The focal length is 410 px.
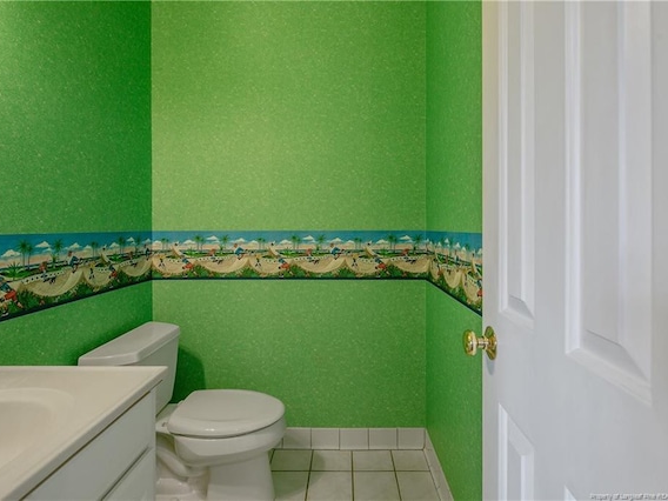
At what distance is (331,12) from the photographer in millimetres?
2176

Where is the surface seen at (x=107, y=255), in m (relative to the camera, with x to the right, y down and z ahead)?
(-1.01, 0.02, 1.85)

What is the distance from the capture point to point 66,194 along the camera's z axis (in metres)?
1.55

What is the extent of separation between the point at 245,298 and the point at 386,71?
4.67 feet

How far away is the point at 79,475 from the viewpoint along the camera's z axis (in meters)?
0.78

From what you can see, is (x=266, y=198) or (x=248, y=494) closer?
(x=248, y=494)

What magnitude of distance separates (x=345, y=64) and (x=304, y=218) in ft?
2.76

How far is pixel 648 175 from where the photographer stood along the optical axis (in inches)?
14.3

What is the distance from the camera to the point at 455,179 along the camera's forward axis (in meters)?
1.62

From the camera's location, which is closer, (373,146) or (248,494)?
(248,494)

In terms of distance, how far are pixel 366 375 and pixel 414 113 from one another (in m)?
1.43

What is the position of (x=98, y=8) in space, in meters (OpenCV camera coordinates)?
(-0.98, -1.00, 1.73)

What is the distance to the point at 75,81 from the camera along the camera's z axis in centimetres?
160

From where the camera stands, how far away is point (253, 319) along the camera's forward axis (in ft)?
7.33

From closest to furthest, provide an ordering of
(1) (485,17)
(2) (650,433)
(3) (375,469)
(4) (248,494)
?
(2) (650,433) < (1) (485,17) < (4) (248,494) < (3) (375,469)

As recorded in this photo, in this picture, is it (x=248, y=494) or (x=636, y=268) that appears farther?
(x=248, y=494)

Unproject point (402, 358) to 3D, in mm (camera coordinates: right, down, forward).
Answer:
(373, 582, 2233)

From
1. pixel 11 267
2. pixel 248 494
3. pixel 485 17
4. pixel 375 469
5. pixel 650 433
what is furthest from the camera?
pixel 375 469

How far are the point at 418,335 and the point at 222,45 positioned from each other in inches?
73.5

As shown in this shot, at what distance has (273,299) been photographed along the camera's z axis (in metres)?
2.24

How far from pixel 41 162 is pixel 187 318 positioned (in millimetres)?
1073

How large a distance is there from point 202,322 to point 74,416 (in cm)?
140

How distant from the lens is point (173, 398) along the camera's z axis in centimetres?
227
